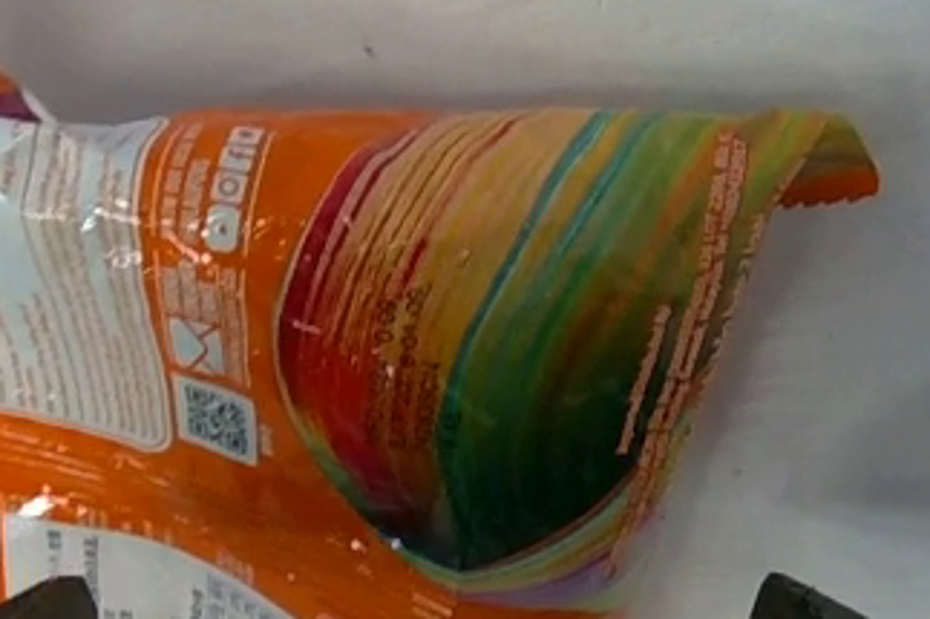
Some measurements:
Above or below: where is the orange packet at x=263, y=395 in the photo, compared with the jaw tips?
above
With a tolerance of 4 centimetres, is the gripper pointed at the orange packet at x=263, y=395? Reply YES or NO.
YES
